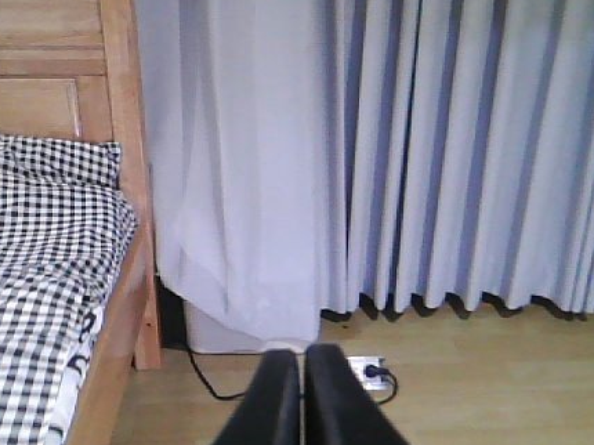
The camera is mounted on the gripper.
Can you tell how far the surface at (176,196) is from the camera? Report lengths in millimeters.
1617mm.
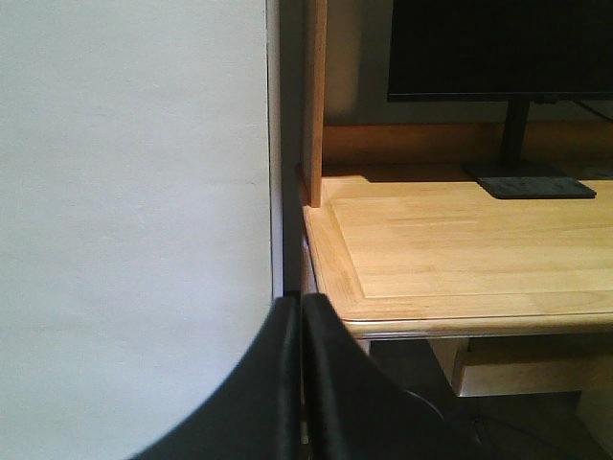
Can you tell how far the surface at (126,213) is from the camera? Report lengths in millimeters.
748mm.
